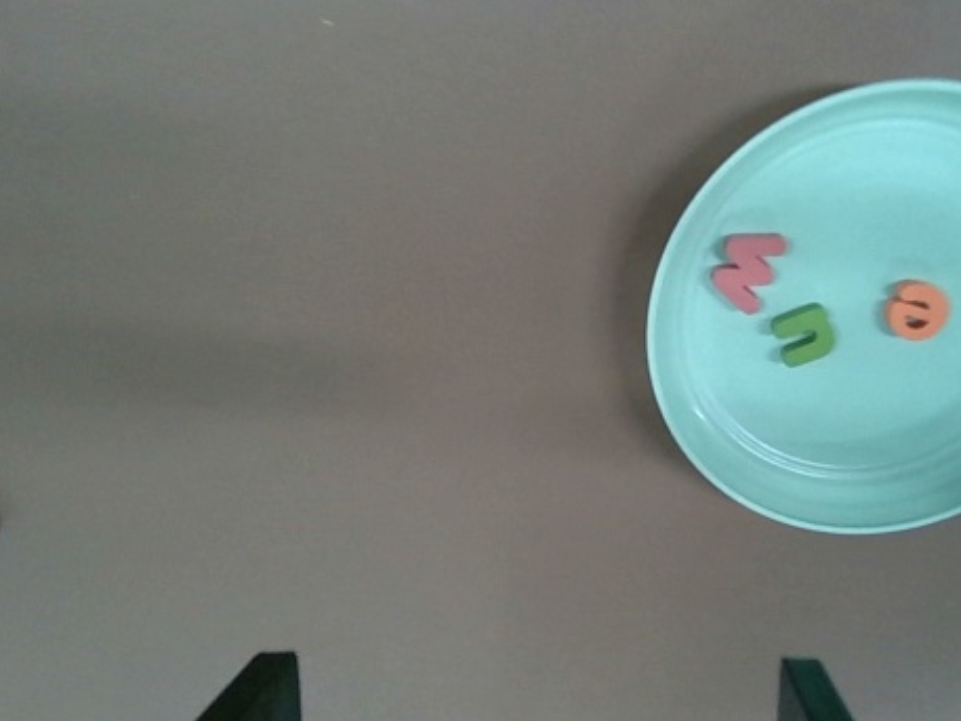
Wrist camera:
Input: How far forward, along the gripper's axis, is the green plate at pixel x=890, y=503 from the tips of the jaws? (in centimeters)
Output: ~21.3 centimeters.
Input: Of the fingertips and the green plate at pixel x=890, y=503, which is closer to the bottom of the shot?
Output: The fingertips.
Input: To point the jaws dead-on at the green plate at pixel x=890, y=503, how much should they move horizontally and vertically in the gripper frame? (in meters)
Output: Right: 0.148 meters, down: 0.023 meters.
